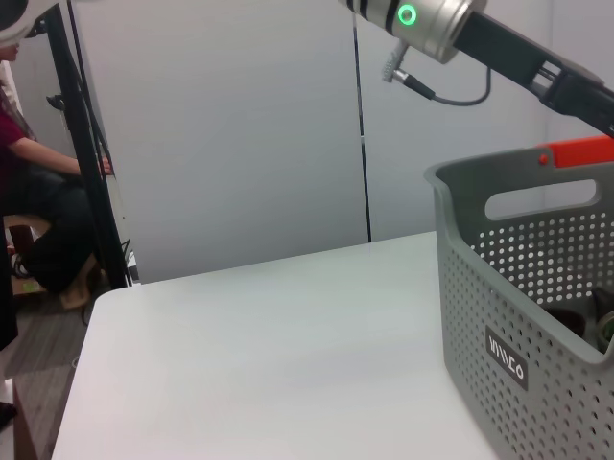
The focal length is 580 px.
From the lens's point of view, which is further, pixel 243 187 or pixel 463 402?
pixel 243 187

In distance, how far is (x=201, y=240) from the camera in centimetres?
93.1

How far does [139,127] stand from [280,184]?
0.23m

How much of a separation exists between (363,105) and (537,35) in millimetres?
261

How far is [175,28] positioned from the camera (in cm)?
81.5

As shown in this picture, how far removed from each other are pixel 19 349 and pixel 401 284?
6.455ft

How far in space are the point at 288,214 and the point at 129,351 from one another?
369 millimetres

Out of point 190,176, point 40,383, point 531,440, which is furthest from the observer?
point 40,383

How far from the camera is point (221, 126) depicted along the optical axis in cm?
87.3

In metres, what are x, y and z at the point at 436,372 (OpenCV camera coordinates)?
(0.118, 0.131, 0.552)

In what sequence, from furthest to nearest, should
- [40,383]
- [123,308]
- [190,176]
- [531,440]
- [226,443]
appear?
[40,383] > [190,176] > [123,308] > [226,443] > [531,440]

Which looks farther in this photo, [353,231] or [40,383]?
[40,383]

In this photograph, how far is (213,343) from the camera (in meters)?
0.65

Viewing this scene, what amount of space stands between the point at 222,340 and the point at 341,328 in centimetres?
13.4

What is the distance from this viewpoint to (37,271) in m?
2.41

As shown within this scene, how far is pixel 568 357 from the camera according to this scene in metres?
0.31

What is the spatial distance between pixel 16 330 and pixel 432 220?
0.71 meters

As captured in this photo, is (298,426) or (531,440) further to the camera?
(298,426)

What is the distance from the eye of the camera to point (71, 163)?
2.31 metres

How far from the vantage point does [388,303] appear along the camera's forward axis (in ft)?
2.25

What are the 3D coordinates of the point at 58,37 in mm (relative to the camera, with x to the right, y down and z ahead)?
(-493, -381, 1138)

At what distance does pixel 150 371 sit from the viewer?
613 mm

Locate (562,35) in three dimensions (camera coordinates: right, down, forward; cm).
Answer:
(33.6, -26.7, 78.8)
